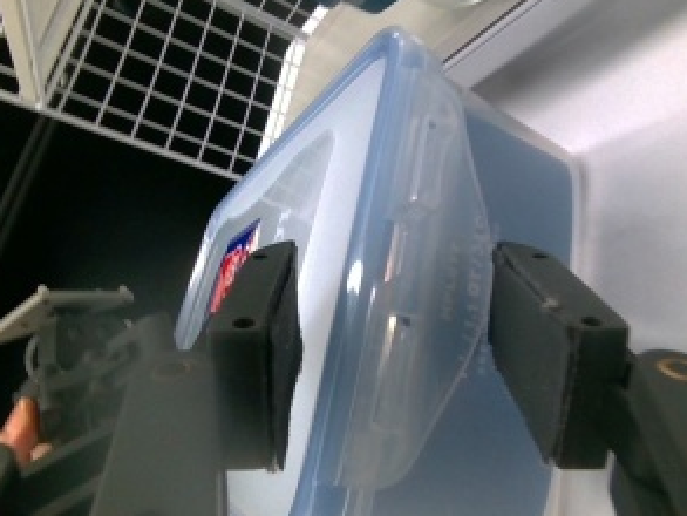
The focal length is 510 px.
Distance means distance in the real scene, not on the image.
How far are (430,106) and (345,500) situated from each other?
66mm

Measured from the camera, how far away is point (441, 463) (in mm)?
82

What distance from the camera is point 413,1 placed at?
10.14 inches

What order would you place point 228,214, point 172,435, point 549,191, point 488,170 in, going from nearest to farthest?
point 172,435 → point 488,170 → point 549,191 → point 228,214

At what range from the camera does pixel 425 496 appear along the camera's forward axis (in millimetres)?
80

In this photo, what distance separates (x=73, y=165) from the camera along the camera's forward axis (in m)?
1.263

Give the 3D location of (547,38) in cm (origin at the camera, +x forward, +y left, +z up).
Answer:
(17.0, -6.9, 7.4)

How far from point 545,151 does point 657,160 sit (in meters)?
0.026

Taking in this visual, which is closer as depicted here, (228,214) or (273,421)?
(273,421)

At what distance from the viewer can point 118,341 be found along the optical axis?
0.816 feet

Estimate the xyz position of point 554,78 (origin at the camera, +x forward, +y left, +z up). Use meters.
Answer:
(0.160, -0.067, 0.057)

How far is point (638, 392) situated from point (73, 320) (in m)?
0.334

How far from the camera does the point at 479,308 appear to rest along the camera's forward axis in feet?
0.302

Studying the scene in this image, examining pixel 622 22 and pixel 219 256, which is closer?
pixel 622 22

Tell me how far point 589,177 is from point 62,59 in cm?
38.4

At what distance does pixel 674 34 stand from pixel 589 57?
0.026 metres

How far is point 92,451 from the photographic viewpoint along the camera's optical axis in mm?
61

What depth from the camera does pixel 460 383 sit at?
85mm

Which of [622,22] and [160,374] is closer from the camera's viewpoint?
[160,374]

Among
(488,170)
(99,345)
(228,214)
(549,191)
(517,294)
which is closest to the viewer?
(517,294)

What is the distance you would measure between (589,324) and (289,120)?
0.392 m

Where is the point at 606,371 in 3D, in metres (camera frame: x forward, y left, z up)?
(0.066, -0.035, -0.015)

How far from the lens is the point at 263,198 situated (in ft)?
0.540
